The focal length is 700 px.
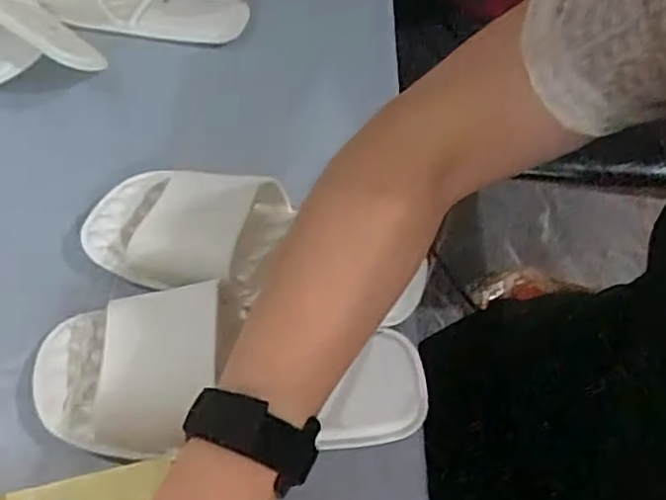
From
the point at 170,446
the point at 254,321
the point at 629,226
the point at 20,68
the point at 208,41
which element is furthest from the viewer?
the point at 629,226

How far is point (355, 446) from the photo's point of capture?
0.404m

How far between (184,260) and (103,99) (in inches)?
9.80

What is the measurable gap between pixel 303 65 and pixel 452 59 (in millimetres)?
410

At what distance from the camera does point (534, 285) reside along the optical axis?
0.802m

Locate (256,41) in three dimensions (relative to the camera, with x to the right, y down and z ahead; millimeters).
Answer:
(-72, -197, 656)

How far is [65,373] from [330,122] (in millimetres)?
472

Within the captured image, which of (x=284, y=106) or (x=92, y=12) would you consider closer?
(x=92, y=12)

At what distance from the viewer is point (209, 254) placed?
1.442ft

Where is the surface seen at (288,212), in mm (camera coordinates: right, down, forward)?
(-33, -27, 505)

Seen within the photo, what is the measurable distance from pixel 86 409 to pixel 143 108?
335mm

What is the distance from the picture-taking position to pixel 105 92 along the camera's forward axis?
2.009 ft

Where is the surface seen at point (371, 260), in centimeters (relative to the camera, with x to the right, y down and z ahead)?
(1.8, 0.5, 33.0)

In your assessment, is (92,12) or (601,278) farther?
(601,278)

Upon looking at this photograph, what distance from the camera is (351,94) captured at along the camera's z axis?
79.3 centimetres

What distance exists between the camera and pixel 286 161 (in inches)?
31.31

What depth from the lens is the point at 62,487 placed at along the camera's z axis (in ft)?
1.236

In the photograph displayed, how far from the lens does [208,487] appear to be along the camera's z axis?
0.964 feet

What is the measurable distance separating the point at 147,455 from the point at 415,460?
0.153 m

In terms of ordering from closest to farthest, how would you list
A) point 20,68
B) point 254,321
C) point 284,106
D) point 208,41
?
point 254,321 < point 20,68 < point 208,41 < point 284,106

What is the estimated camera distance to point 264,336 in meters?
0.316

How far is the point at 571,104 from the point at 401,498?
9.21 inches

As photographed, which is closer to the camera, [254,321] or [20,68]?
[254,321]
